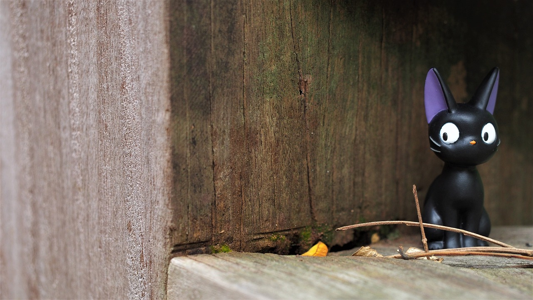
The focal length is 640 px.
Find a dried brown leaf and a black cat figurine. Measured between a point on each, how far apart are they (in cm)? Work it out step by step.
Dried brown leaf: at (367, 252), depth ~ 23.4 cm
Black cat figurine: at (460, 159), depth ~ 24.4 cm
Difference across the image ~ 5.0 cm
Depth difference = 24.4 - 23.4 = 1.0 cm
Total distance = sqrt(difference across the image**2 + depth difference**2) = sqrt(5.0**2 + 1.0**2) = 5.1 cm
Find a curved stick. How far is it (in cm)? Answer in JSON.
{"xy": [428, 226], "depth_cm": 23.1}
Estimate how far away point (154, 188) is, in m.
0.226
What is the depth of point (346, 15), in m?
0.264
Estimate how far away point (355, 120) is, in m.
0.273
